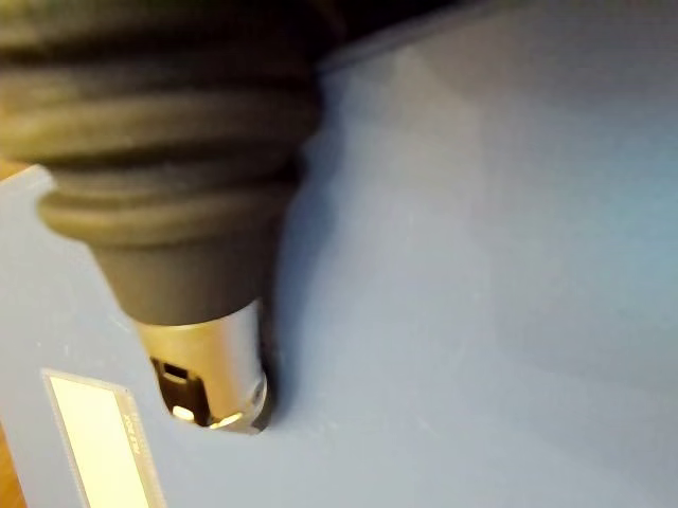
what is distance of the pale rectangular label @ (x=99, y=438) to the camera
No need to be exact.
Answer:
About 0.17m.
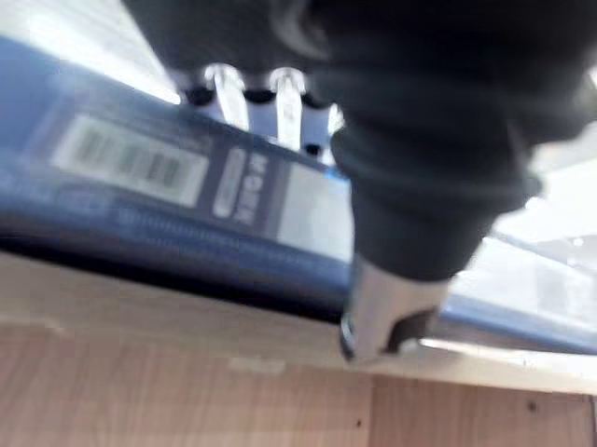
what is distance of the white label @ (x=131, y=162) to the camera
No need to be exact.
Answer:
About 0.05m.
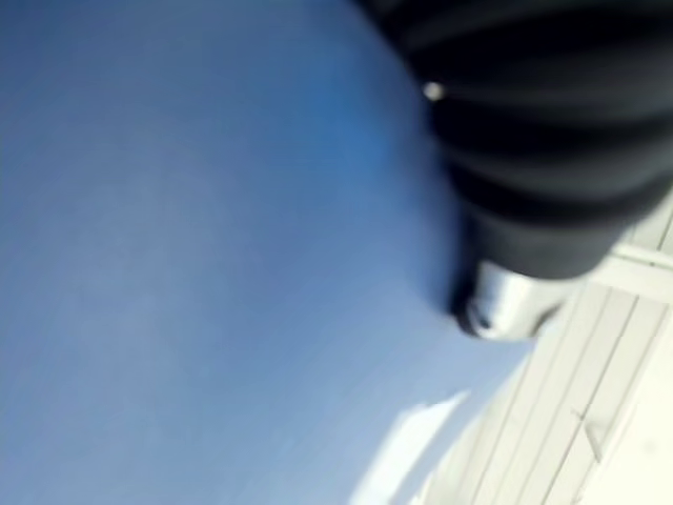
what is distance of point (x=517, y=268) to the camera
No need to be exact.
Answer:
About 0.06m.
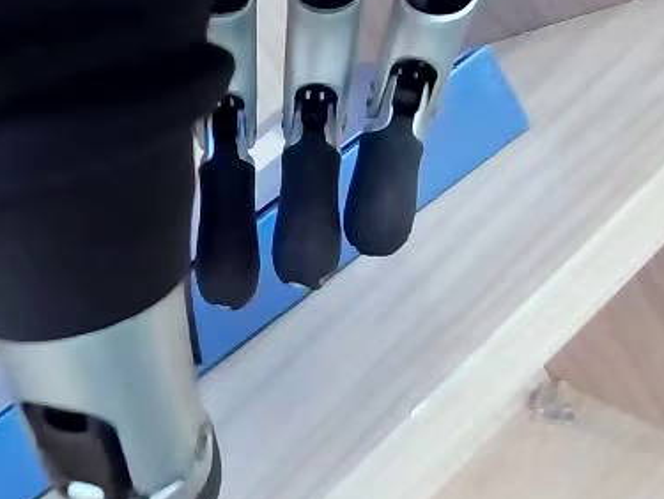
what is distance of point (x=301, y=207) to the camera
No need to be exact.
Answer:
About 0.13m.
